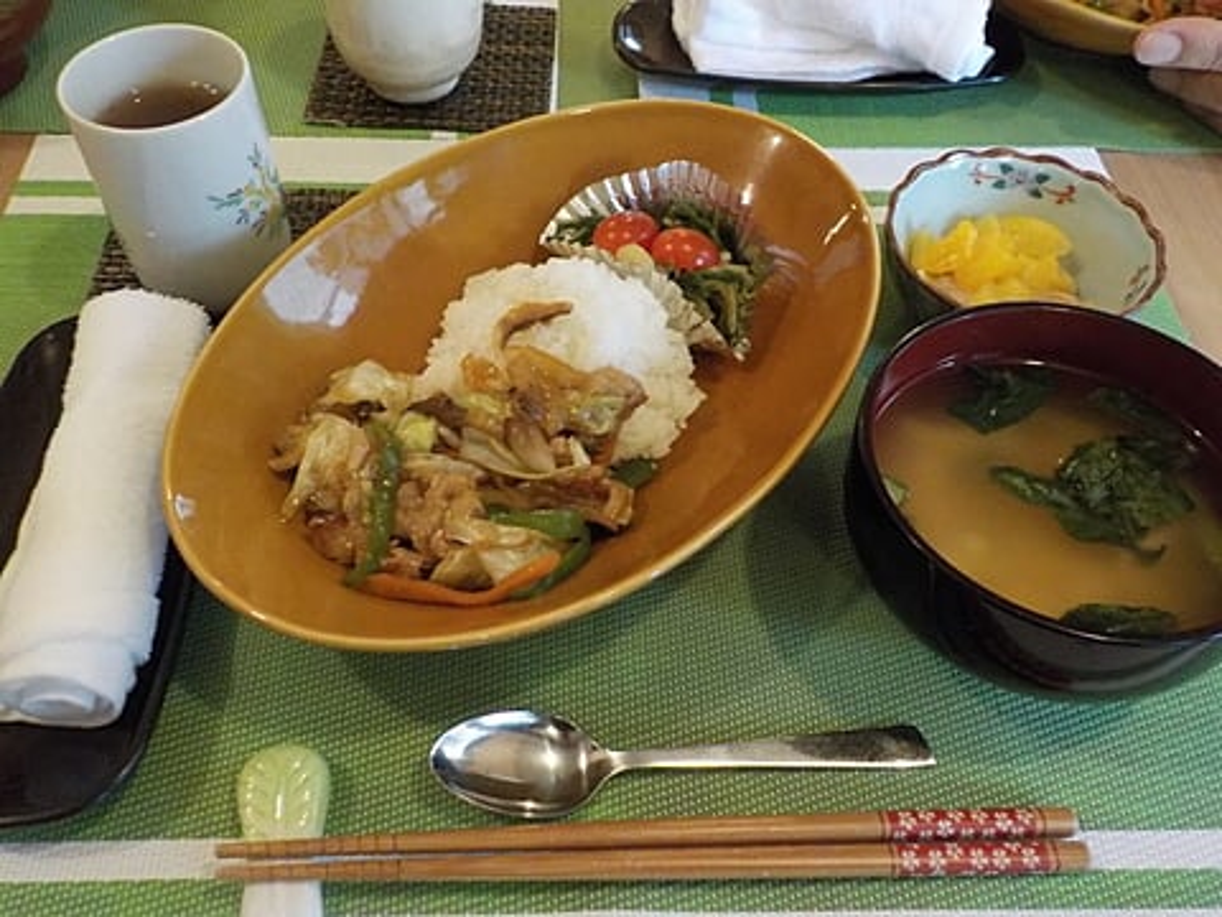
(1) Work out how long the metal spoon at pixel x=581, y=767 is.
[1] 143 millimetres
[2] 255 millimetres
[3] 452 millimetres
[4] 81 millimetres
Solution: [1]
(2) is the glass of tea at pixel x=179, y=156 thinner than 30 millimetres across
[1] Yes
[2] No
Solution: [2]
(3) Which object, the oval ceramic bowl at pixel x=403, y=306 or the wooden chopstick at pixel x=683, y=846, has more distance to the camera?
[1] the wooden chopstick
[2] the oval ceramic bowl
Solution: [2]
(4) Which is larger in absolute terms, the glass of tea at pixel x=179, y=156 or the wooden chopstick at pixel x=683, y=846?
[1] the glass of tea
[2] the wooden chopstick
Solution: [2]
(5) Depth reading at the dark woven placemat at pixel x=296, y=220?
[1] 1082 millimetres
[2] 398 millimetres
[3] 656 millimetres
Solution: [3]
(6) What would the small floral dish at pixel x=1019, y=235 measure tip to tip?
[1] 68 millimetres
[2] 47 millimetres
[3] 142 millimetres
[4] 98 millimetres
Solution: [4]
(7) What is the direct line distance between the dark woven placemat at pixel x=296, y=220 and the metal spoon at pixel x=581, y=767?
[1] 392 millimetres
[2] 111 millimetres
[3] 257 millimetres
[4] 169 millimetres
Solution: [3]
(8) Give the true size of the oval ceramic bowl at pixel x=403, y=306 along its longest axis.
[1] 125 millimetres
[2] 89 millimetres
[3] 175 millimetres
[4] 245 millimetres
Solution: [4]
